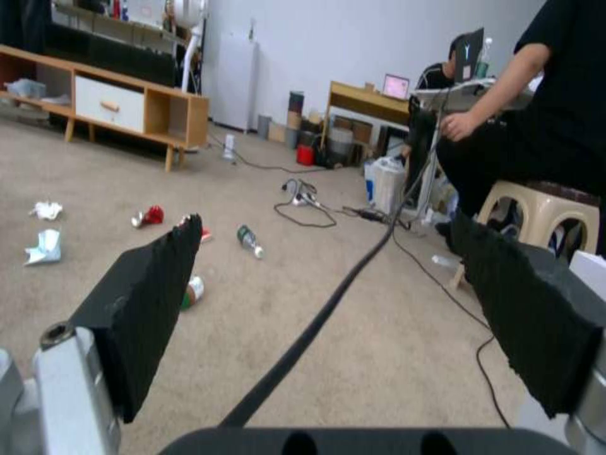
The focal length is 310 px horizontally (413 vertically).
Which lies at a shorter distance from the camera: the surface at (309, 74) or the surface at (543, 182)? the surface at (543, 182)
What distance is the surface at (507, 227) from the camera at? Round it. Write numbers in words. five feet
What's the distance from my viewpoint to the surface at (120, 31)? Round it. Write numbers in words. eleven feet
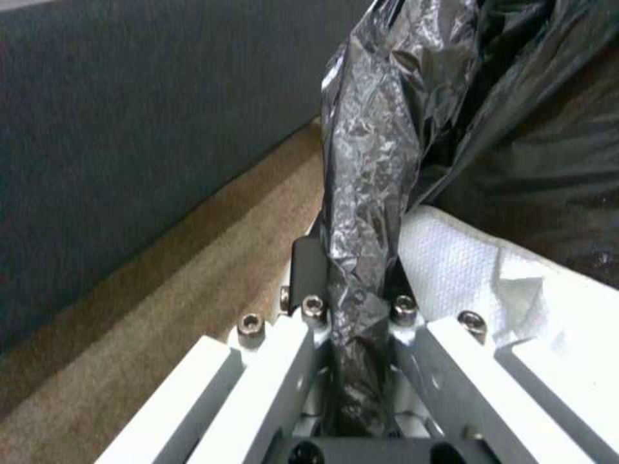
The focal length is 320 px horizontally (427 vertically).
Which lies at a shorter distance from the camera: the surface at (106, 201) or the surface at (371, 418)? the surface at (371, 418)
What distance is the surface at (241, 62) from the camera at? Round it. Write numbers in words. one foot
